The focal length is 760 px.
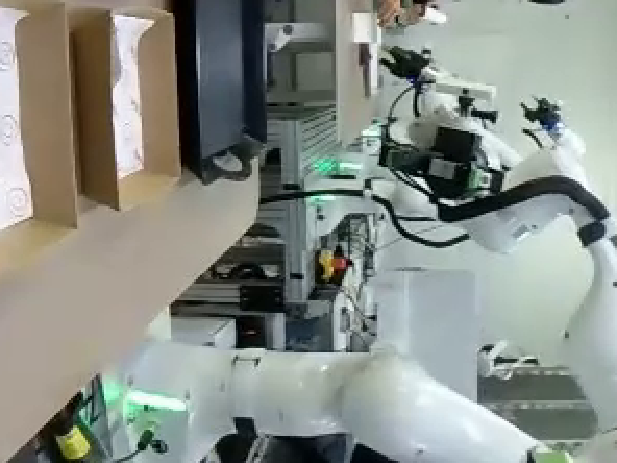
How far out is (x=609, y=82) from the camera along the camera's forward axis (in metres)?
4.619

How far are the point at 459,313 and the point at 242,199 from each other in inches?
73.41

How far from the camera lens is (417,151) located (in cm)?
95.1

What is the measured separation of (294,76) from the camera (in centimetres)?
285.8

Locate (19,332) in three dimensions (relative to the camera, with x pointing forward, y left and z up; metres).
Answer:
(0.444, 0.180, -0.063)

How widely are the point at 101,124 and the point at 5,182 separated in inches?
4.00

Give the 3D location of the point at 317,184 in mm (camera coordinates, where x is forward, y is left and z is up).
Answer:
(2526, -31, 157)

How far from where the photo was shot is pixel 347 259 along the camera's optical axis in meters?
2.867

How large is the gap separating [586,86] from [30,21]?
15.596ft

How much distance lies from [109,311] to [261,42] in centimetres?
48.6

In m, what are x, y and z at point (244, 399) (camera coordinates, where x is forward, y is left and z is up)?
(0.939, 0.081, -0.212)

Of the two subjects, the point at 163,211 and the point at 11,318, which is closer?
the point at 11,318

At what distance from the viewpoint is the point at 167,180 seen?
25.93 inches

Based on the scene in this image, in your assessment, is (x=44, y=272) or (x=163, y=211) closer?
(x=44, y=272)

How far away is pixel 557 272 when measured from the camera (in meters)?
4.564

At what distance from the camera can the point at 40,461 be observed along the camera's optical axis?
0.719 metres

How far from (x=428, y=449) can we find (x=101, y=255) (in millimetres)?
485

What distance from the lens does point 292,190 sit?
240.6cm

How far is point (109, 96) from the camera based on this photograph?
0.502 metres

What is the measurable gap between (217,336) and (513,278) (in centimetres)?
272.4
